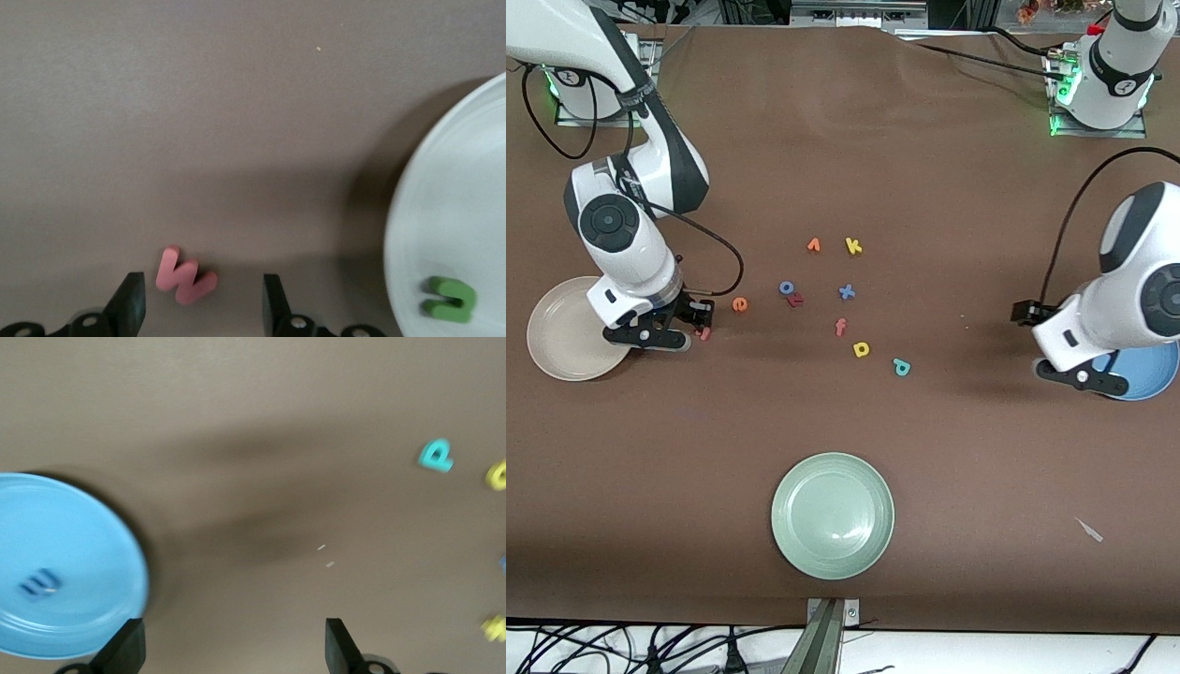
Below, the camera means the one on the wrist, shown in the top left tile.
1. Checking: how far is the beige plate at (436, 220) from my camera right now?
7.5 in
2. What up/down adjustment of the end effector, in its own frame, centers it on the beige plate at (436, 220)?
up 1.0 in
3. Operator check: the beige plate at (436, 220) left or right of TCP?
right
